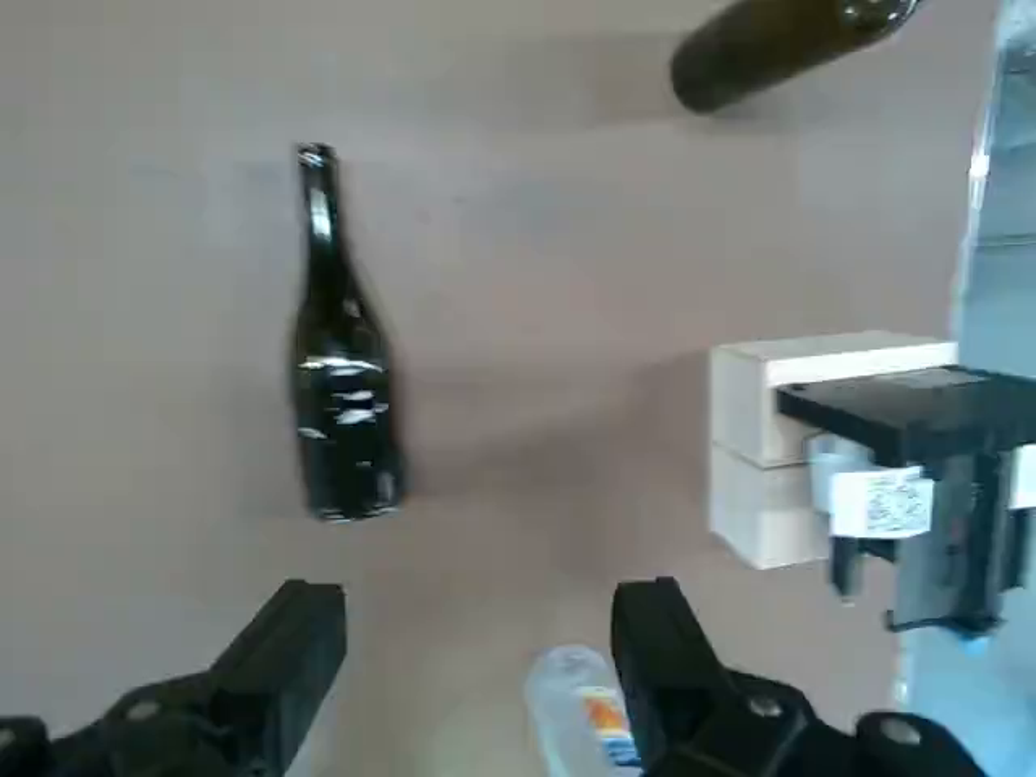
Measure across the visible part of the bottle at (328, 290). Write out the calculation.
Real span ≈ 29.1 cm
Edges: (309, 145), (360, 519)
Apparent span = √((360 - 309)² + (519 - 145)²) = 377 px
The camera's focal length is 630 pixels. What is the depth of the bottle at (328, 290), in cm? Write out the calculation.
Depth = focal length × real span / apparent span = 630 × 29.1 / 377 = 48.6 cm
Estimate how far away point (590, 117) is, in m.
0.56
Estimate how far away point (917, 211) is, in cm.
64.6
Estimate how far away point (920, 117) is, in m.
0.62
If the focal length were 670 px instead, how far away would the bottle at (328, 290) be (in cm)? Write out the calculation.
Depth = focal length × real span / apparent span = 670 × 29.1 / 377 = 51.7 cm
